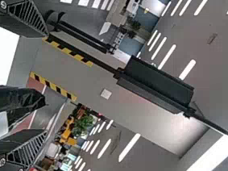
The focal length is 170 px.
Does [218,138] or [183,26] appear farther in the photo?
[183,26]

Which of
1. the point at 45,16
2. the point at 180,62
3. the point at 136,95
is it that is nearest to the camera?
the point at 45,16

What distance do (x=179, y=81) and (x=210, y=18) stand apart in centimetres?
381.1

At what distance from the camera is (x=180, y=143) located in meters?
2.650

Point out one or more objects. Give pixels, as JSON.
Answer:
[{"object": "packet", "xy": [5, 102]}]

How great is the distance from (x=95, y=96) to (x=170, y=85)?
1.198 meters

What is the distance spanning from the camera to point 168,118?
254.2 cm

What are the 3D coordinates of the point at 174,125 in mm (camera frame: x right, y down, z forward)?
(878, 582, 2562)

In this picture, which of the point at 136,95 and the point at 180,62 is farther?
the point at 180,62

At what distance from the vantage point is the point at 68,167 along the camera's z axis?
924.0 centimetres

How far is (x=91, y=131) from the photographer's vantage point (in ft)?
31.237

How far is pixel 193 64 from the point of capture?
4.089 meters

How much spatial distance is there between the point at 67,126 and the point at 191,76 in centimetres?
647.8

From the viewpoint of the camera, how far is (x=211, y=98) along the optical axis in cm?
283.1

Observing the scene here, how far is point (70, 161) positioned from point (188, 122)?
27.556 ft

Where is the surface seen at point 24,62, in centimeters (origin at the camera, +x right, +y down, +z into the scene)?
(-117.8, -30.3, 225.5)

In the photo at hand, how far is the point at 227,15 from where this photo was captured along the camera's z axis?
3.800m

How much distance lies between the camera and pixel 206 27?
4.502 m
